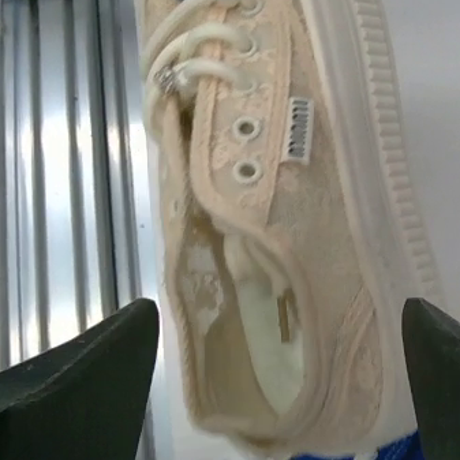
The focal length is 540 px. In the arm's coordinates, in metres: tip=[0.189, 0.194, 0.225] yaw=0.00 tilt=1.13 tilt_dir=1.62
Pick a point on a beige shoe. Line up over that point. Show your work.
Beige shoe: at (296, 245)
Spot straight below the gripper: (288, 325)
Offset right in the picture: about 0.004 m
Offset up in the picture: about 0.023 m
Picture right, in the arm's axes = (cos(yaw), sin(yaw)) = (cos(0.00), sin(0.00)) = (1.000, 0.000)
Picture up, in the arm's axes = (-sin(yaw), cos(yaw)) = (0.000, 1.000)
Move = offset right * picture right + offset up * picture up = 0.004 * (1.000, 0.000) + 0.023 * (0.000, 1.000) = (0.004, 0.023) m
Target = tip + move = (0.189, 0.194) + (0.004, 0.023) = (0.193, 0.217) m
Length of the move = sqrt(0.004^2 + 0.023^2) = 0.023 m
Lined up to begin with (within 0.02 m)? 0.023 >= 0.02, so no
